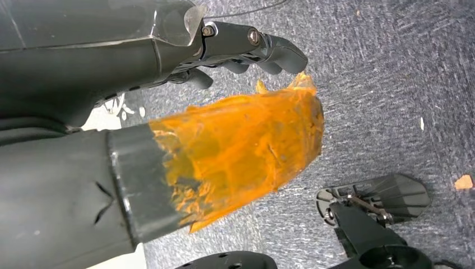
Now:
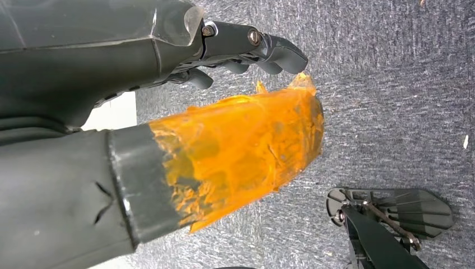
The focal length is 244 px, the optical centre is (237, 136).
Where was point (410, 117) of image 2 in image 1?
[372, 111]
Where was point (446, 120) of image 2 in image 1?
[401, 107]
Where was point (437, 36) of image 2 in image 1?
[376, 38]
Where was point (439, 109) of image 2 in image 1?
[393, 99]
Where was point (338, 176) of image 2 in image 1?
[322, 178]
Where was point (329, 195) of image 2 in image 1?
[317, 197]
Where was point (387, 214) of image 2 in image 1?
[372, 203]
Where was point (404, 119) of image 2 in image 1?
[367, 114]
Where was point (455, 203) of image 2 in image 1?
[427, 181]
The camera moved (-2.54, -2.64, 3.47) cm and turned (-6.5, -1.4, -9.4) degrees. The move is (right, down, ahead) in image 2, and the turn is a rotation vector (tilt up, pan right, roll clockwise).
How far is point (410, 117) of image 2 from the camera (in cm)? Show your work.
In image 1: (372, 111)
Lens distortion: small
Without the rotation = (372, 111) rotated by (6.5, 1.4, 9.4) degrees = (386, 106)
Parallax in x = 386 - 410 = -24 px
Pixels from centre = 386 - 237 = 149 px
Depth = (focal length · move right - pixels from centre · move ahead) / parallax = (244 · (-2.54) - 149 · 3.47) / (-24) = (-619.76 - 517.03) / (-24) = -1136.79 / (-24) = 47.4 cm
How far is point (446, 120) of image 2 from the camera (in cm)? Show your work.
In image 1: (401, 107)
Lens distortion: small
Without the rotation = (401, 107) rotated by (6.5, 1.4, 9.4) degrees = (417, 107)
Parallax in x = 417 - 446 = -29 px
Pixels from centre = 417 - 237 = 180 px
Depth = (focal length · move right - pixels from centre · move ahead) / parallax = (244 · (-2.54) - 180 · 3.47) / (-29) = (-619.76 - 624.6) / (-29) = -1244.36 / (-29) = 42.9 cm
